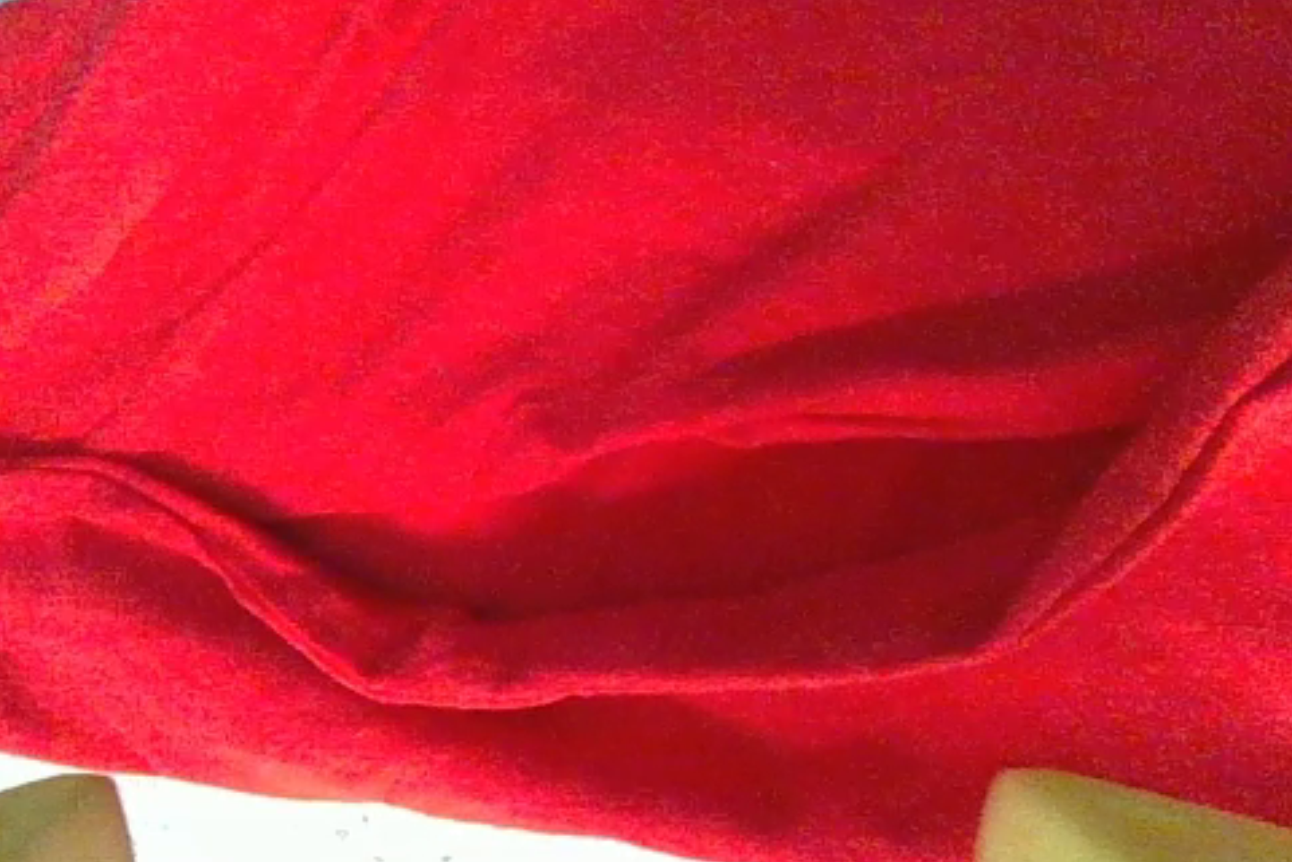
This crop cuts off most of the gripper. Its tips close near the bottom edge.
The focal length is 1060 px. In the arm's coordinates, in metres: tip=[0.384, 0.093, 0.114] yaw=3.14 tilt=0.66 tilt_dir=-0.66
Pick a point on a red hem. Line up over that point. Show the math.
Red hem: pixel (560, 723)
Where the gripper would land: (813, 639)
Gap right in the image ≈ -0.054 m
Gap up in the image ≈ -0.028 m
Image right, in the arm's axes = (cos(yaw), sin(yaw)) = (cos(3.14), sin(3.14)) = (-1.000, 0.002)
Image up, in the arm's axes = (-sin(yaw), cos(yaw)) = (-0.002, -1.000)
Move = gap right × image right + gap up × image up = -0.054 × (-1.000, 0.002) + (-0.028) × (-0.002, -1.000) = (0.054, 0.028) m
New position = tip + move = (0.384, 0.093) + (0.054, 0.028) = (0.438, 0.121) m
Length of the move = √(0.054² + 0.028²) = 0.061 m
Lined up to begin with (within 0.02 m)? 0.061 ≥ 0.02, so no
